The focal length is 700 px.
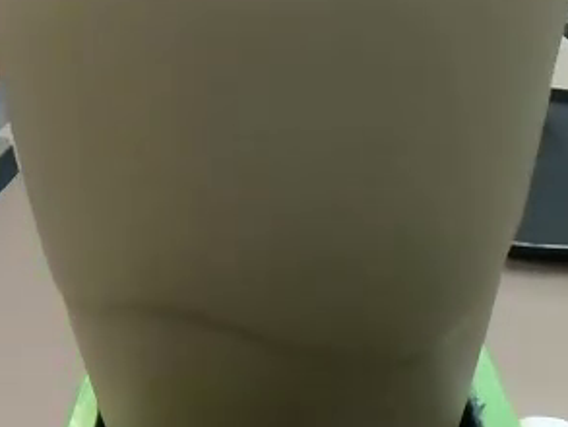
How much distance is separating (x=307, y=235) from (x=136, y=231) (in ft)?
0.056

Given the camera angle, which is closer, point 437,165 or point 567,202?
point 437,165

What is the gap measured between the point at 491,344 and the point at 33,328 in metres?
0.231

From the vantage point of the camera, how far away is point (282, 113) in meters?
0.059

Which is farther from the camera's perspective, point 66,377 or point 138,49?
point 66,377

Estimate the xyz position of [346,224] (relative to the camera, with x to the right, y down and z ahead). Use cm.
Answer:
(0.6, 0.1, 6.7)

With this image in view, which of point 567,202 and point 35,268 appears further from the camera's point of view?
point 567,202

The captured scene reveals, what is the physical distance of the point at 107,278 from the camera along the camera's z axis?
7.6 cm

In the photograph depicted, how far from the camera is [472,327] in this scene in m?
0.088

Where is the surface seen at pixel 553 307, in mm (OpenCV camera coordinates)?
(153, 56, 380)

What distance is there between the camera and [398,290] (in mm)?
74

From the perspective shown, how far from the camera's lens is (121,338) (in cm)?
8.1

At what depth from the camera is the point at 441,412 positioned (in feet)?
0.314

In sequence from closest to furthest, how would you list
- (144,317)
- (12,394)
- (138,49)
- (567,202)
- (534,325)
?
(138,49) < (144,317) < (12,394) < (534,325) < (567,202)

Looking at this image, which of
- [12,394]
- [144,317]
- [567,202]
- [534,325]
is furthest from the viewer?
[567,202]

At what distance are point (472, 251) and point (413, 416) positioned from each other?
0.028 m

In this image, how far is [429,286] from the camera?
0.076 m

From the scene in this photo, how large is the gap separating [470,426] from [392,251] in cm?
5.7

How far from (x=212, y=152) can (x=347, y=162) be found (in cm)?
1.2

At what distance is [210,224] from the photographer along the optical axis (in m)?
0.066

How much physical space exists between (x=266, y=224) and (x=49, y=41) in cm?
2.6

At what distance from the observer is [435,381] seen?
90 millimetres

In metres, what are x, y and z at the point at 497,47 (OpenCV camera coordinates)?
(0.020, -0.015, 0.061)
